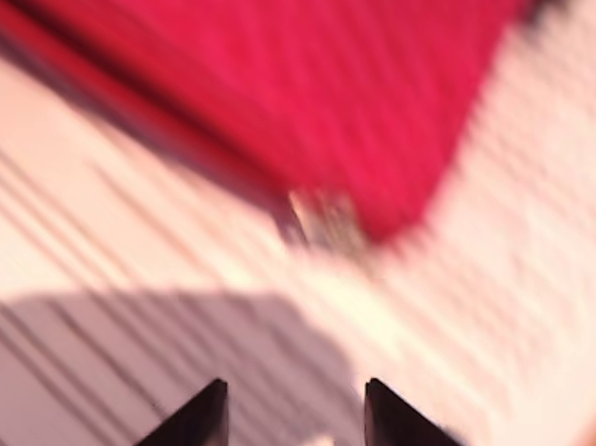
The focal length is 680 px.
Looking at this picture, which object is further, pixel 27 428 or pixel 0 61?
pixel 0 61

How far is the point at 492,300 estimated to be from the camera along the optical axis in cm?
15.5

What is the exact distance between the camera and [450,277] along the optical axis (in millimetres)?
156

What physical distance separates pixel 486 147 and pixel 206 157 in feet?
0.22

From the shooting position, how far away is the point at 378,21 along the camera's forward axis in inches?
5.89

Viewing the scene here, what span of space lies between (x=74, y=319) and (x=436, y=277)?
8.2 cm

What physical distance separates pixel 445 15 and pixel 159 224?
0.258 ft

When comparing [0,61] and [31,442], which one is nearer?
[31,442]

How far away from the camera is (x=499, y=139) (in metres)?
0.16

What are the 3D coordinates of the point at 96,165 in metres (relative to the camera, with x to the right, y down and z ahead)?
(-0.047, -0.013, 0.161)

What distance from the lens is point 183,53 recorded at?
0.14m

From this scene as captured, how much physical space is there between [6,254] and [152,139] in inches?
1.67

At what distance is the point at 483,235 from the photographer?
159 millimetres

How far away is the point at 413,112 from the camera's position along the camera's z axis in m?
0.15

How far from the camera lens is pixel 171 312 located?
0.15 m

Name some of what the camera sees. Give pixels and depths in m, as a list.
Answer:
- slider (321, 215): 0.147 m

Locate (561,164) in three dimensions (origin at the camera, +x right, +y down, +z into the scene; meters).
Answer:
(0.062, -0.014, 0.163)
